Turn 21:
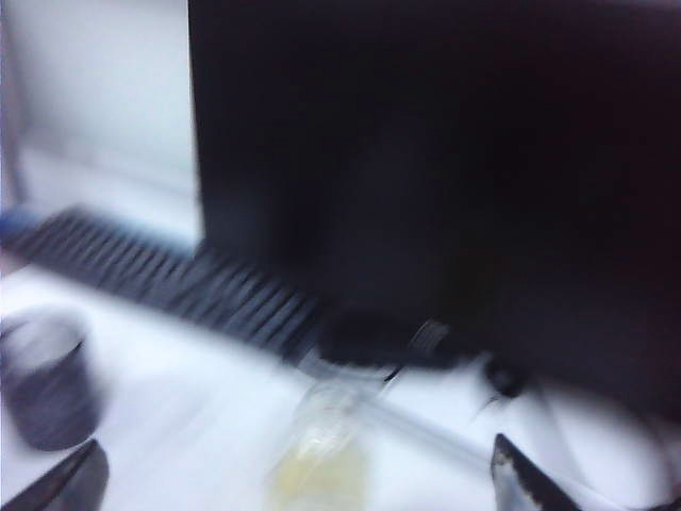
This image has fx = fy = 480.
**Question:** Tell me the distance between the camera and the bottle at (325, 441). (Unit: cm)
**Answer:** 44.1

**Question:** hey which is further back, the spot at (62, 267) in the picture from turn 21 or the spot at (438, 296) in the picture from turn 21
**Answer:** spot at (62, 267) in the picture from turn 21

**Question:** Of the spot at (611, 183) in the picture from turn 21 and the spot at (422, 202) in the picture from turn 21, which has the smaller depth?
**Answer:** spot at (611, 183) in the picture from turn 21

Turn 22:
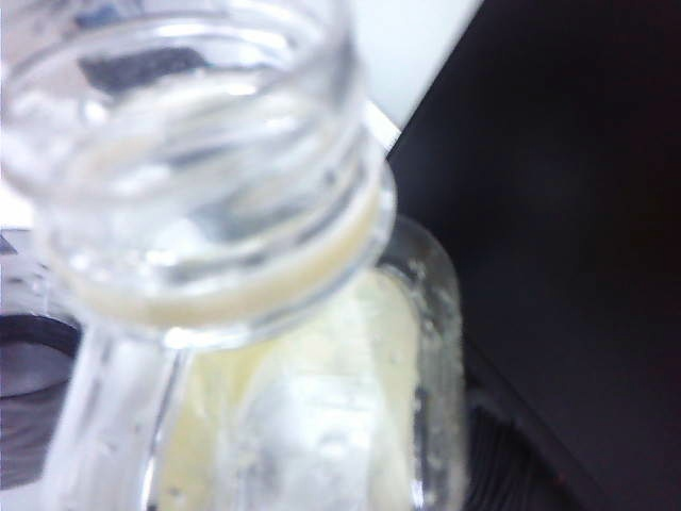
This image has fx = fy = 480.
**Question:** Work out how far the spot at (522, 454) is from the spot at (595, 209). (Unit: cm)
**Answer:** 19.4

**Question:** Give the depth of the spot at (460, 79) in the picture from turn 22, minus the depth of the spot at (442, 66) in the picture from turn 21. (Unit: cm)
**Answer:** -8.6

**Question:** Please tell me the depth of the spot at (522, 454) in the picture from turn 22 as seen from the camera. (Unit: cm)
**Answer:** 33.0

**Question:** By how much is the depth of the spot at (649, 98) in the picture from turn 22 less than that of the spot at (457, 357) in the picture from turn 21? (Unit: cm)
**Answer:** 32.5

